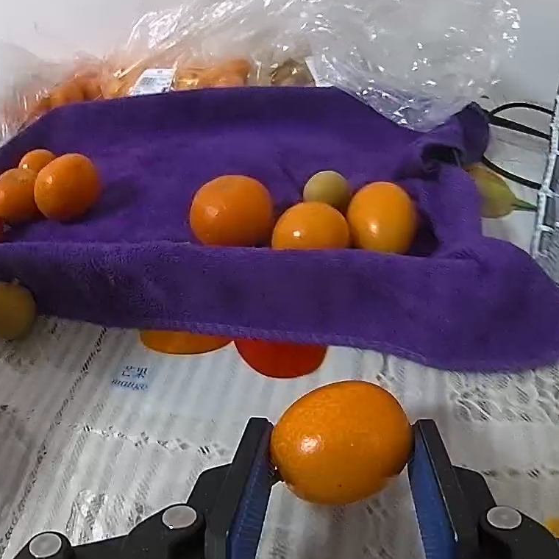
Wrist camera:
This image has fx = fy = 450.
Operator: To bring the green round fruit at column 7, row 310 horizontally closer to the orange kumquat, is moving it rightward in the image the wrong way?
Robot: No.
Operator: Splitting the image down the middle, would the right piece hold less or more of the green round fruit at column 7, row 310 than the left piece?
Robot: Less.
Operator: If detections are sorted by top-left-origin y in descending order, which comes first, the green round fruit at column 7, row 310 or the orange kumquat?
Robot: The orange kumquat.
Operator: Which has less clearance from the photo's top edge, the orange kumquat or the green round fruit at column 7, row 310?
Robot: The green round fruit.
